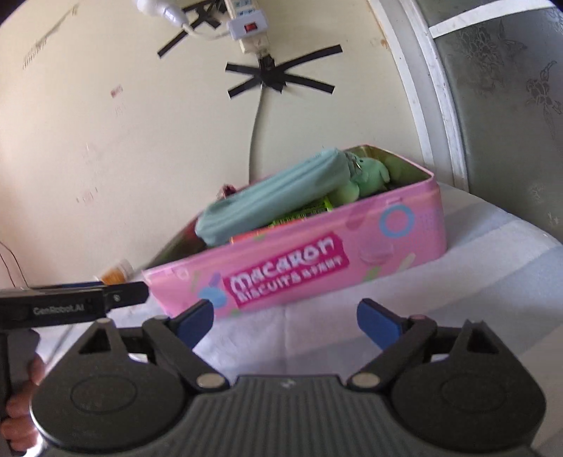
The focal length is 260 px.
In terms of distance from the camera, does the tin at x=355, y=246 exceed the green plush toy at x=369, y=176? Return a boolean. False
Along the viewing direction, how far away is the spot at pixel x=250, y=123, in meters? 0.456 meters
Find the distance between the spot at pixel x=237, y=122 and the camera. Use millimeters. 454 millimeters
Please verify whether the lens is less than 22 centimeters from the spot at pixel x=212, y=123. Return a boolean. False
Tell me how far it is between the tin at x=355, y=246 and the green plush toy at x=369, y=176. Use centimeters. 18.2 centimeters
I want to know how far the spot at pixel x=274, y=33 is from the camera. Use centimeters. 37.9 centimeters
